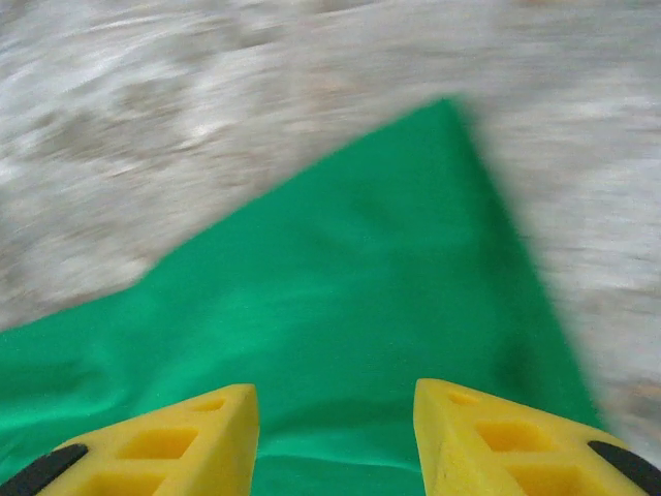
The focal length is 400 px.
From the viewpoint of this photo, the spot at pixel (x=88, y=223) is 21.9 cm away.
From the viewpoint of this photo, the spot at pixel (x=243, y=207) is 16.4 cm away.
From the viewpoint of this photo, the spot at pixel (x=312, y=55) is 15.6 cm away.
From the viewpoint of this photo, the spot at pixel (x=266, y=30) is 16.3 cm away.
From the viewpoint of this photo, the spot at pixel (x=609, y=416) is 12.3 cm away.
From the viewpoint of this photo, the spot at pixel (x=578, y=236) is 12.3 cm away.
